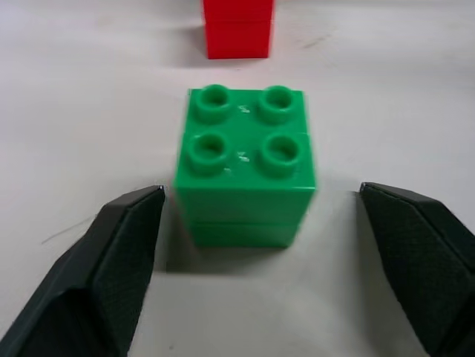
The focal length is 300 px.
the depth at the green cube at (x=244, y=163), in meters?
Around 0.067 m
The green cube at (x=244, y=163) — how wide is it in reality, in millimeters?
Around 31 mm
